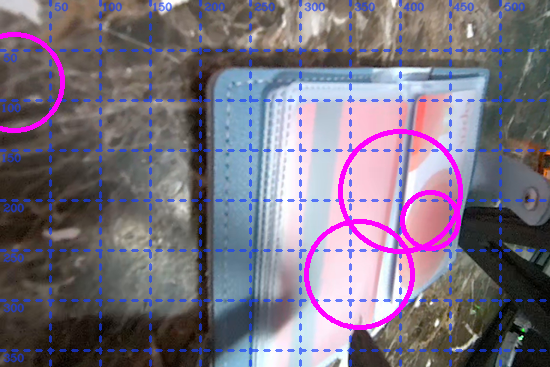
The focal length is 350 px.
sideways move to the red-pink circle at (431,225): 7.2 cm to the right.
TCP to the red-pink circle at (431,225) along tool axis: 6.4 cm.
